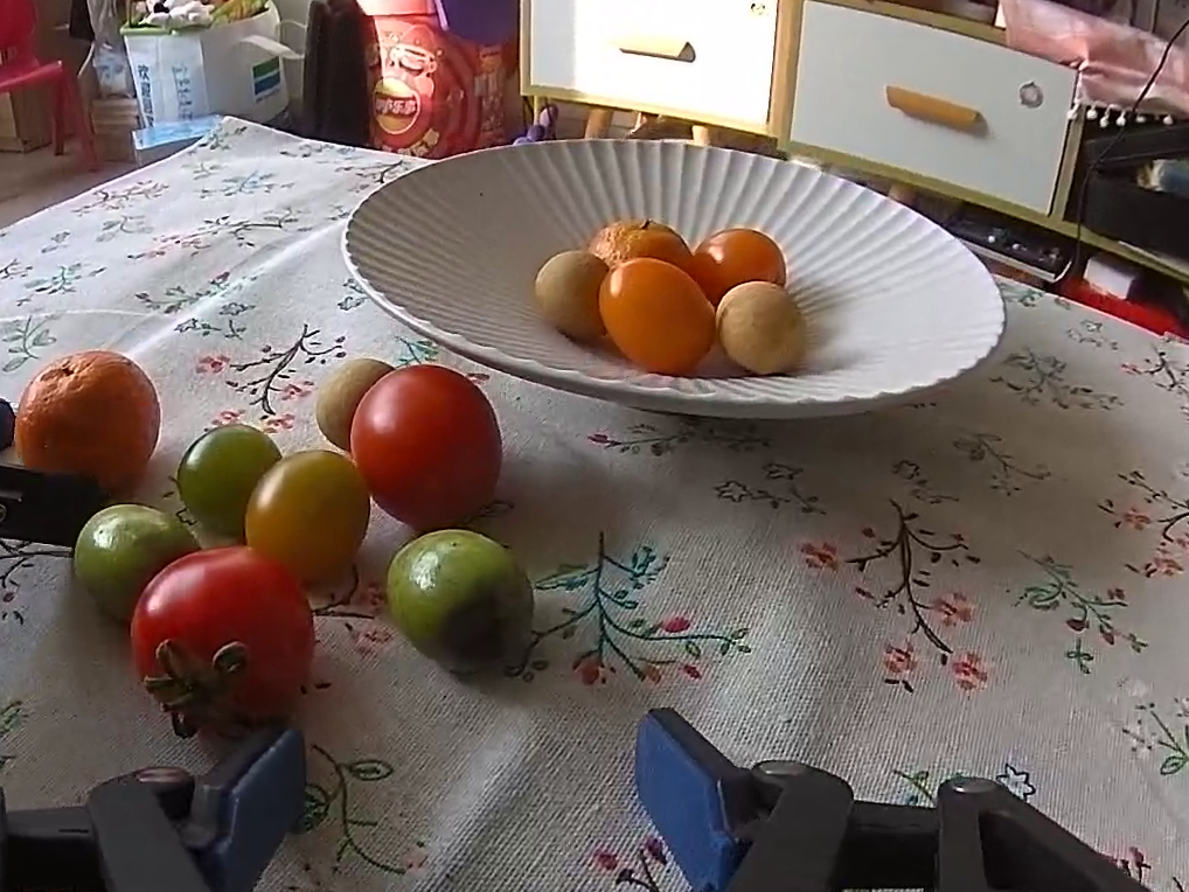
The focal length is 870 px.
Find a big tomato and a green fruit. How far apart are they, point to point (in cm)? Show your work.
Big tomato: pixel (223, 636), depth: about 15.1 cm
Green fruit: pixel (457, 584), depth: about 16.4 cm
Gap in the image plane: about 4.2 cm
Depth gap = 16.4 - 15.1 = 1.3 cm
Distance = sqrt(gap in the image plane^2 + depth gap^2) = sqrt(4.2^2 + 1.3^2) = 4.4 cm
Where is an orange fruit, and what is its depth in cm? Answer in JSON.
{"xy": [87, 410], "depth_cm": 20.9}
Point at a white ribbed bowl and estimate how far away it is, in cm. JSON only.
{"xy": [450, 246], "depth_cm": 27.7}
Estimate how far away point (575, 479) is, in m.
0.219
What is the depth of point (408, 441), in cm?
19.3
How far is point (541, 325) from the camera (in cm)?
26.7
